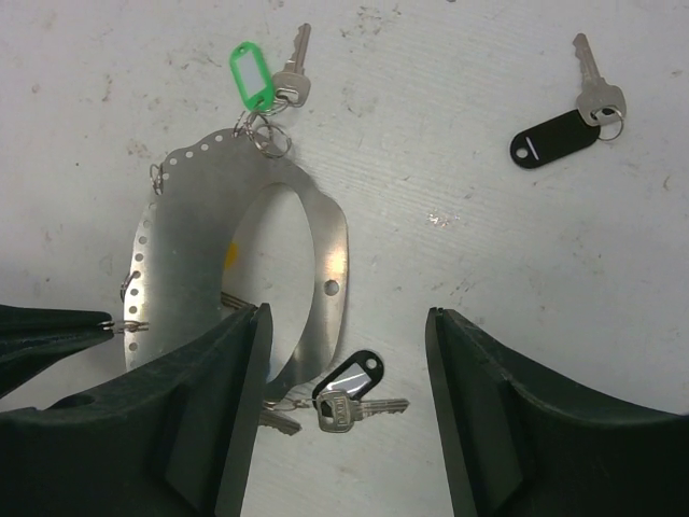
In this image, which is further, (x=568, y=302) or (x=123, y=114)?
(x=123, y=114)

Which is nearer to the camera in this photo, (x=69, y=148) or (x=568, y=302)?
(x=568, y=302)

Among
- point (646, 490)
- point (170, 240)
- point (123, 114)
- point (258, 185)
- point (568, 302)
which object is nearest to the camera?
point (646, 490)

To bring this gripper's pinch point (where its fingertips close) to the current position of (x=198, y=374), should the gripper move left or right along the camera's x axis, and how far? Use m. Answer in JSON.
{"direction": "left", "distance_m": 0.028}

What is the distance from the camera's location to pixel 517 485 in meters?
0.071

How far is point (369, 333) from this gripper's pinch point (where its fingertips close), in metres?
0.125

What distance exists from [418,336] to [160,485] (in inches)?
8.17

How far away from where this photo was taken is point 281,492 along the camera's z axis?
279 mm

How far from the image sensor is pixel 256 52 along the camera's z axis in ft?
0.978

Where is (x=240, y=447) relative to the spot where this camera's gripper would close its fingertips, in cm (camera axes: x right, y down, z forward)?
(-2.7, 2.9, -3.2)

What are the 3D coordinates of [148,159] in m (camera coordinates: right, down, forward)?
(-0.131, -0.066, 0.313)

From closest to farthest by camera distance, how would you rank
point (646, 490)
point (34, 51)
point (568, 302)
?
1. point (646, 490)
2. point (568, 302)
3. point (34, 51)

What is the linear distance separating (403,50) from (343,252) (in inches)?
4.92

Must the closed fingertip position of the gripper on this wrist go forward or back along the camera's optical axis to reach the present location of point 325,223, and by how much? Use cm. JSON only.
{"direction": "forward", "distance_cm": 13.2}

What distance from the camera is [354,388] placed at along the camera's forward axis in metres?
0.271

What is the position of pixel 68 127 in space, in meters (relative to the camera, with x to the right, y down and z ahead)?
(-0.194, -0.092, 0.330)

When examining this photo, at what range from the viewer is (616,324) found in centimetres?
24.0

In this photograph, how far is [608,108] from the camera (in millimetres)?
243

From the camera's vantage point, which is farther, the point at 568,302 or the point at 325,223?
the point at 325,223

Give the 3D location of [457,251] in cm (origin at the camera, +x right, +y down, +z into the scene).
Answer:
(6.3, -0.4, 26.2)

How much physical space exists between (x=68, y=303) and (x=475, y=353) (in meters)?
0.312

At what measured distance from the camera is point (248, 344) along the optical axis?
0.124m

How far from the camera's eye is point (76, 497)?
0.054 meters

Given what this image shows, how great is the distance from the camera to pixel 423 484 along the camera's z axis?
0.259 metres

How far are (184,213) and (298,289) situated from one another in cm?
7.9

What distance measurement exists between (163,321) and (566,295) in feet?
0.725

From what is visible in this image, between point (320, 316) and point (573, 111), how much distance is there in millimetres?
181
